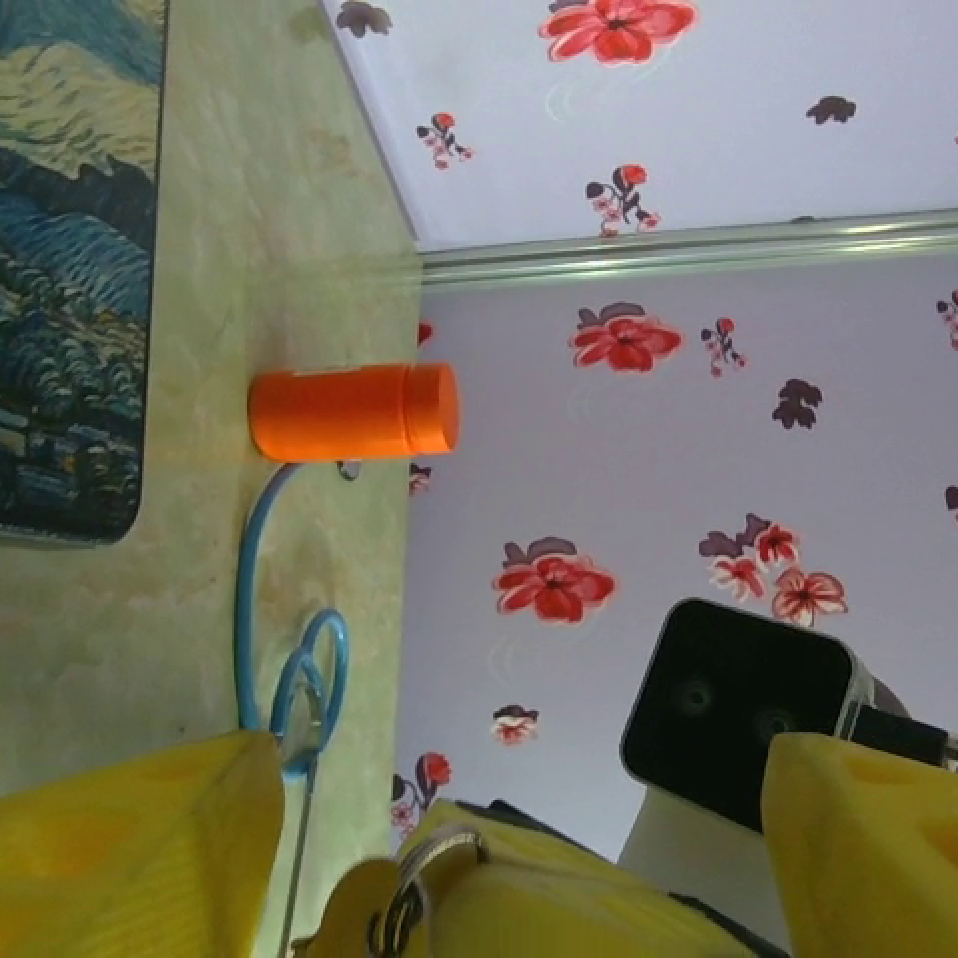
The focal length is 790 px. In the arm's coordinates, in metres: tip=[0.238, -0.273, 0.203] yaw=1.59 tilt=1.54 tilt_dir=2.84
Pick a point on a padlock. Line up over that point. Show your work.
Padlock: pixel (398, 895)
Where the gripper would land: left of the image
Error right in the image ≈ -0.003 m
Error up in the image ≈ -0.020 m
Image right, in the arm's axes = (cos(yaw), sin(yaw)) = (cos(1.59), sin(1.59)) = (-0.019, 1.000)
Image up, in the arm's axes = (-sin(yaw), cos(yaw)) = (-1.000, -0.019)
Move = error right · image right + error up · image up = -0.003 · (-0.019, 1.000) + (-0.020) · (-1.000, -0.019) = (0.020, -0.003) m
Target = tip + move = (0.238, -0.273) + (0.020, -0.003) = (0.258, -0.276) m
Length of the move = √(0.020² + (-0.003)²) = 0.02022 m
Lined up to begin with (within 0.02 m)? 0.02022 ≥ 0.02, so no
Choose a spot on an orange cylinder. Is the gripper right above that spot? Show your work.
Orange cylinder: pixel (354, 412)
Where the gripper would land: left of the image
Error right in the image ≈ 0.187 m
Error up in the image ≈ 0.267 m
Image right, in the arm's axes = (cos(yaw), sin(yaw)) = (cos(1.59), sin(1.59)) = (-0.019, 1.000)
Image up, in the arm's axes = (-sin(yaw), cos(yaw)) = (-1.000, -0.019)
Move = error right · image right + error up · image up = 0.187 · (-0.019, 1.000) + 0.267 · (-1.000, -0.019) = (-0.271, 0.182) m
Target = tip + move = (0.238, -0.273) + (-0.271, 0.182) = (-0.033, -0.091) m
Length of the move = √((-0.271)² + 0.182²) = 0.326 m
Lined up (within 0.02 m)? 0.326 ≥ 0.02, so no
